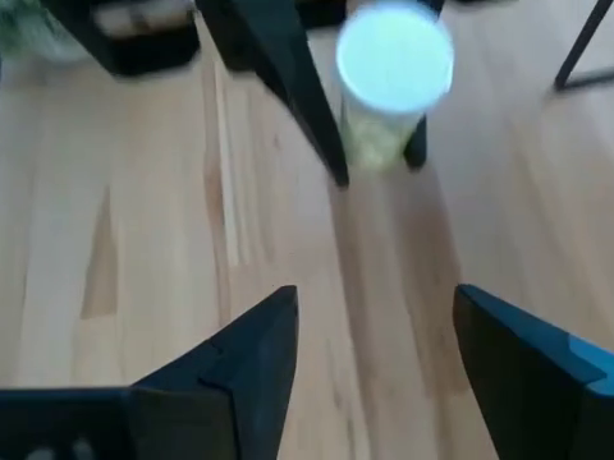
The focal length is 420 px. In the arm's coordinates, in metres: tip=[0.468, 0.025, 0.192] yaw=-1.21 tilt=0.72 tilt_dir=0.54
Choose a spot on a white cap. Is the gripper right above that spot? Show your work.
White cap: pixel (395, 50)
Spot straight below the gripper: (400, 349)
Gap right in the image ≈ 0.006 m
Gap up in the image ≈ 0.044 m
Image right, in the arm's axes = (cos(yaw), sin(yaw)) = (cos(-1.21), sin(-1.21)) = (0.353, -0.936)
Image up, in the arm's axes = (-sin(yaw), cos(yaw)) = (0.936, 0.353)
Move = gap right * image right + gap up * image up = 0.006 * (0.353, -0.936) + 0.044 * (0.936, 0.353) = (0.043, 0.010) m
New position = tip + move = (0.468, 0.025) + (0.043, 0.010) = (0.511, 0.035) m
Distance to move = sqrt(0.043^2 + 0.010^2) = 0.044 m
Lined up (within 0.02 m)? 0.044 >= 0.02, so no
